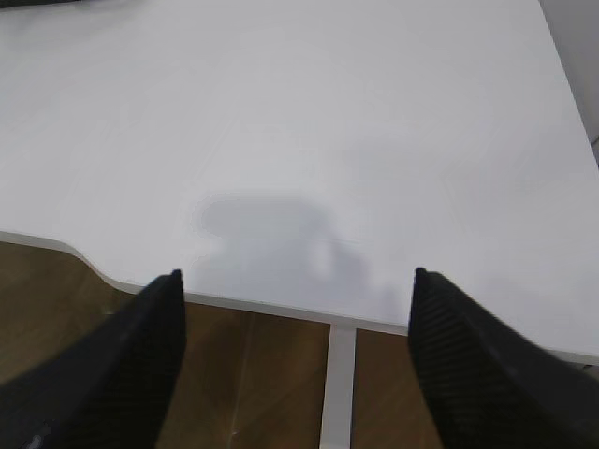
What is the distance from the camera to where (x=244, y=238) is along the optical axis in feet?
1.282

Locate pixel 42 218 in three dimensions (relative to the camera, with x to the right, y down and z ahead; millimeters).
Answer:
(-213, 9, 381)

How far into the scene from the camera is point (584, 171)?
0.479 m

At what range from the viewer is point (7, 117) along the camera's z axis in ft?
1.429

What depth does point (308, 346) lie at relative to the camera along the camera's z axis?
1.244 meters

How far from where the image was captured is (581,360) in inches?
14.62

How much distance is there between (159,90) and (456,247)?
33.3cm

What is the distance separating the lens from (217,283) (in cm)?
36.5

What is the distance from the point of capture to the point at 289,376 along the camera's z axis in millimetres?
1190

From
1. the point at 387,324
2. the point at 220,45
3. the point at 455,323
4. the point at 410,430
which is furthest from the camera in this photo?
the point at 410,430

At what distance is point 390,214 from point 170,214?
0.197m

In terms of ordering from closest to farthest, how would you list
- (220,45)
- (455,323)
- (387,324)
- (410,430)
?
(455,323) < (387,324) < (220,45) < (410,430)

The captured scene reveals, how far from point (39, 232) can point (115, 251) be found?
2.50 inches

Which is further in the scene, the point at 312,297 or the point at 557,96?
the point at 557,96

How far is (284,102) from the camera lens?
1.608ft

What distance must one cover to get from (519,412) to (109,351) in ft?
0.222

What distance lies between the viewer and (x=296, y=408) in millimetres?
1144

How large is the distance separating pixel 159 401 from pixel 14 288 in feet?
4.448

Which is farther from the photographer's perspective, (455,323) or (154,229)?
(154,229)

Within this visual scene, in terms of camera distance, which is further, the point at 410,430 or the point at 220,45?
the point at 410,430

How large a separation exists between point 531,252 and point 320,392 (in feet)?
2.918

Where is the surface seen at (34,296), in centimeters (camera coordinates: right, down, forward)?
(-70.6, 23.6, 122.3)

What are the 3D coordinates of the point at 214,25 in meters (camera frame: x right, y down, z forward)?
(-0.103, -0.216, 0.549)
